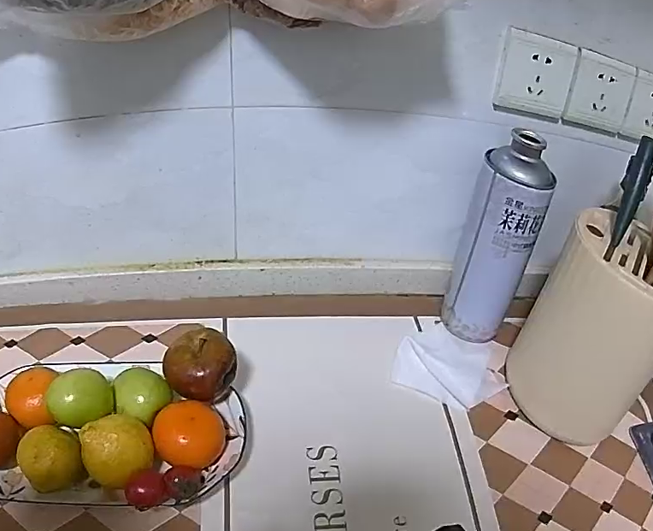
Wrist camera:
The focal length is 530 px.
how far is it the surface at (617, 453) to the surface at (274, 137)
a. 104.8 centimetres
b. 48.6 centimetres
b
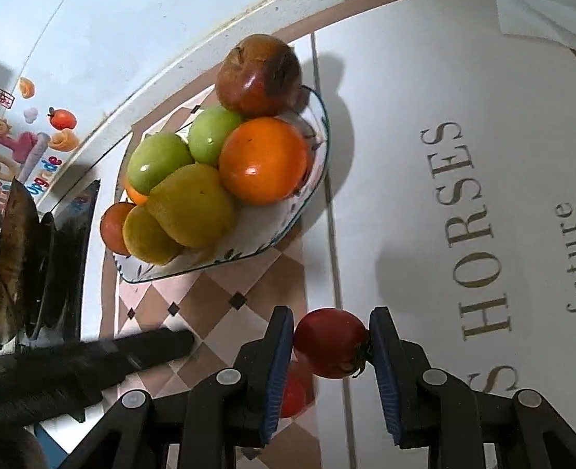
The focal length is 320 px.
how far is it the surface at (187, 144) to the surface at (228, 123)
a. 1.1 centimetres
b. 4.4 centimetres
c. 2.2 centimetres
b
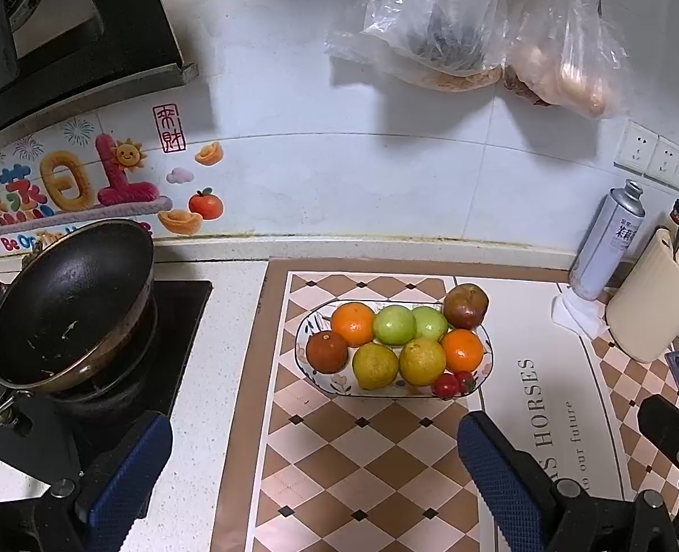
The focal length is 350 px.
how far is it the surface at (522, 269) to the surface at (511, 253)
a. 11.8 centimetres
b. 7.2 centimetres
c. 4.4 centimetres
c
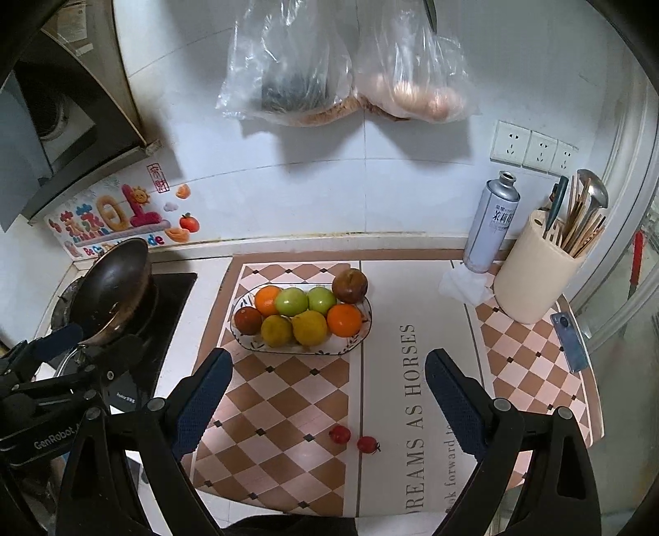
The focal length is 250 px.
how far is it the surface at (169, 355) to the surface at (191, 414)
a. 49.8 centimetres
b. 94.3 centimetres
a
